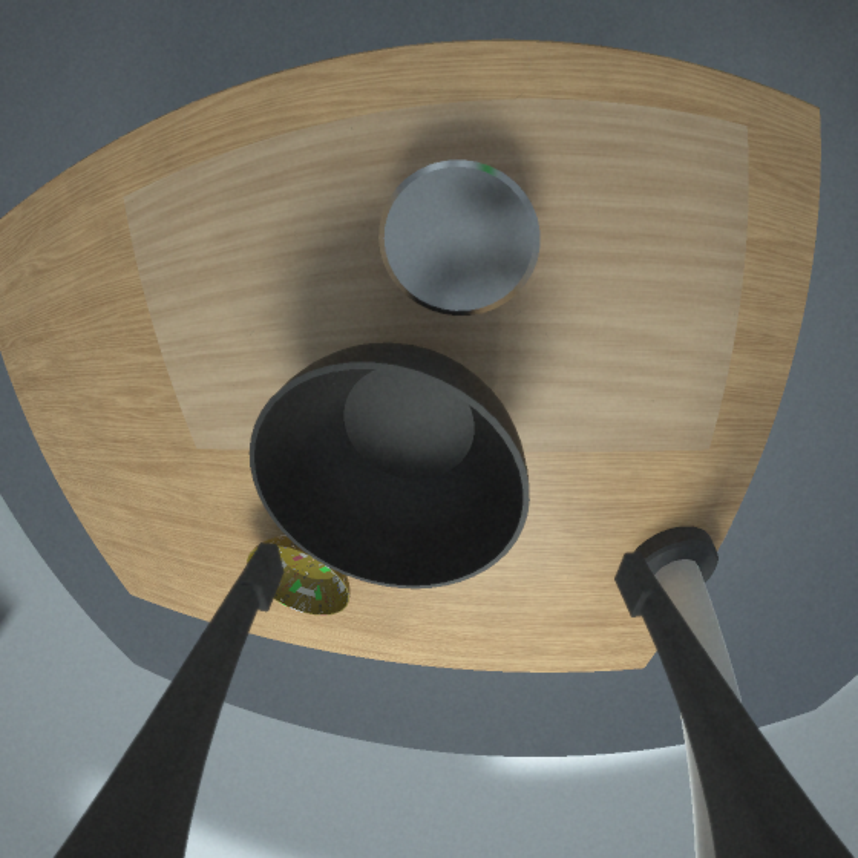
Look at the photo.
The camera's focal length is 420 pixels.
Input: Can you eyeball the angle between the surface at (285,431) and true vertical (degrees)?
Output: 15
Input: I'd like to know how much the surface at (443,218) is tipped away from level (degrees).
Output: 0
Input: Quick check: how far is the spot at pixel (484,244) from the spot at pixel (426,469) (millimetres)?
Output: 172
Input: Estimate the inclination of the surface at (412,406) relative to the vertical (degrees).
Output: 90
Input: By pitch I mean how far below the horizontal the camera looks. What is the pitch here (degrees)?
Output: 57
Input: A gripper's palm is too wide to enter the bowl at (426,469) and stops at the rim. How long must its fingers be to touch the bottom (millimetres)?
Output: 79
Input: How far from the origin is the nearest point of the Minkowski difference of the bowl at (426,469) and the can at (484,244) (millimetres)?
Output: 21
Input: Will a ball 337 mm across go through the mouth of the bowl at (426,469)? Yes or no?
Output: no
